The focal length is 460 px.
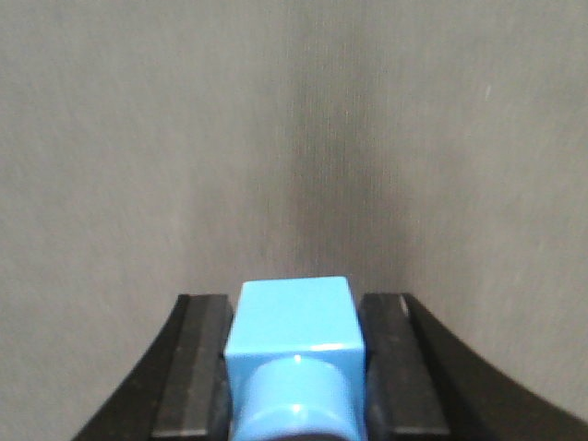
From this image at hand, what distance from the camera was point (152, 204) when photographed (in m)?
0.29

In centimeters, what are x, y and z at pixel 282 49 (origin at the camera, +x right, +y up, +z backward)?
(-0.8, 11.4, -30.3)

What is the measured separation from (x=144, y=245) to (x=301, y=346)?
0.22 metres

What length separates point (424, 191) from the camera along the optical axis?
0.28m

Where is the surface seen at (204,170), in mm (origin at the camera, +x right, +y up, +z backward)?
(-57, 32, -293)

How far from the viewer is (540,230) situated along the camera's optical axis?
0.28 m

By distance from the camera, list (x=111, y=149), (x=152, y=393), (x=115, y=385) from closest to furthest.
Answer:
1. (x=152, y=393)
2. (x=115, y=385)
3. (x=111, y=149)

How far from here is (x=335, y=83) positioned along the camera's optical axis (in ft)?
0.97

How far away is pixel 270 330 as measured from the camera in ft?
0.31

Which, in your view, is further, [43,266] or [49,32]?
[49,32]

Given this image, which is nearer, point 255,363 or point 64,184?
point 255,363

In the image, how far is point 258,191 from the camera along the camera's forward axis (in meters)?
0.29

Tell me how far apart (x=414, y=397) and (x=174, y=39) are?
0.29 metres

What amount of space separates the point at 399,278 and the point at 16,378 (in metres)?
0.23

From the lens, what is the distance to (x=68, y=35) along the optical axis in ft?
1.03

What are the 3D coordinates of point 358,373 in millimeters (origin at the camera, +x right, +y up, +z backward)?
(13, -30, -91)

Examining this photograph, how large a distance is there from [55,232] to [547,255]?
30.1 cm

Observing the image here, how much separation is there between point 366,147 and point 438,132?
0.05 m

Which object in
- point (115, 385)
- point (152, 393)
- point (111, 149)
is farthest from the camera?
point (111, 149)

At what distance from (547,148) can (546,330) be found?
0.11 meters

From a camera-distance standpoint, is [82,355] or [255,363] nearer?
[255,363]

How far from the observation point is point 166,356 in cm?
9.0

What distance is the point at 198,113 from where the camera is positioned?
0.30m
